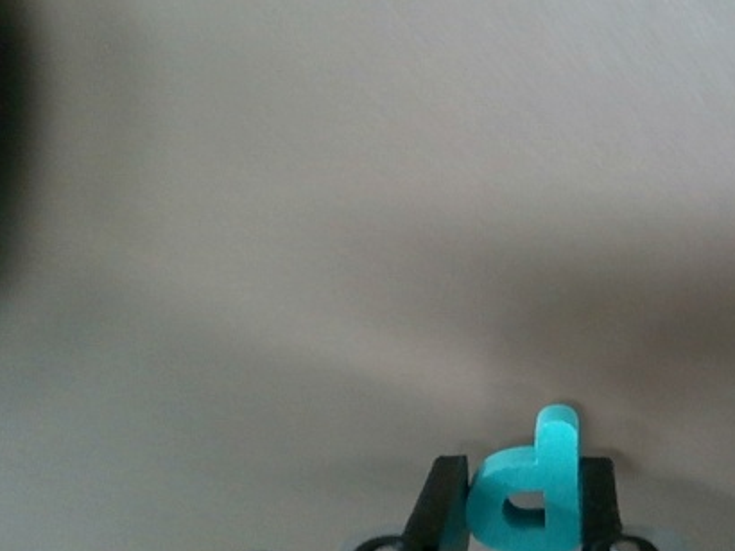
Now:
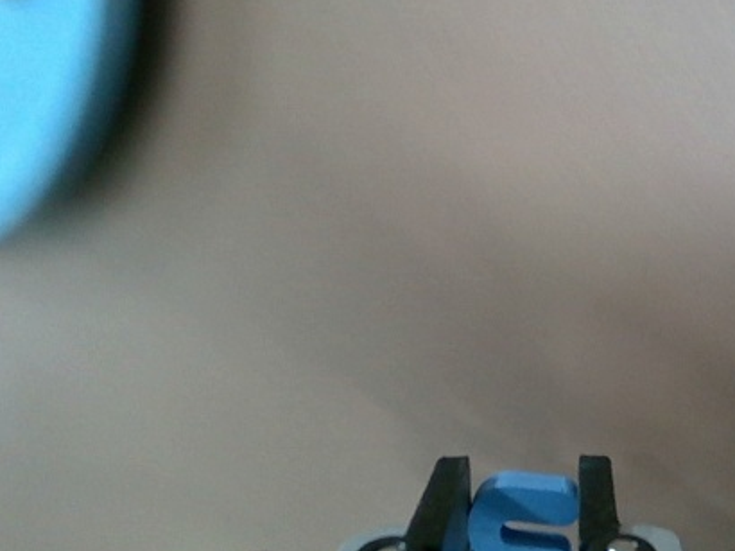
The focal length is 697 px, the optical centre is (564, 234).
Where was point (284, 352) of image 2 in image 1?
[283, 390]
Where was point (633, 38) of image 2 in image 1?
out of view
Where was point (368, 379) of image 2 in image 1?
[394, 383]
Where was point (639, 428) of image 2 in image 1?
[721, 320]
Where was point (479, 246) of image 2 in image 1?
[483, 184]
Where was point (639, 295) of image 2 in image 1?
[679, 174]
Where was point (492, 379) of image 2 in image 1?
[540, 329]
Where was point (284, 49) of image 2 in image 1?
[187, 39]
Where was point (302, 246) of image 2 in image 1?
[271, 259]
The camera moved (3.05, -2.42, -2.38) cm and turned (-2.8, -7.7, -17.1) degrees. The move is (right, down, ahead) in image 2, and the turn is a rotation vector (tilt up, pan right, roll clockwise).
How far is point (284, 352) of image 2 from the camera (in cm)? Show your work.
Match in image 1: (283, 390)
Lens distortion: small
Without the rotation = (283, 390) rotated by (2.8, 7.7, 17.1) degrees = (361, 278)
Shift in x = 361 - 284 = 77 px
Pixels from centre = 361 - 564 = -203 px
Depth = (focal length * move right - pixels from centre * move ahead) / shift = (697 * 3.05 - (-203) * (-2.38)) / 77 = (2125.85 - 483.14) / 77 = 1642.71 / 77 = 21.3 cm
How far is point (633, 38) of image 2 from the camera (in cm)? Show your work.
Match in image 1: out of view, so can't triangulate
Estimated depth: about 16.3 cm
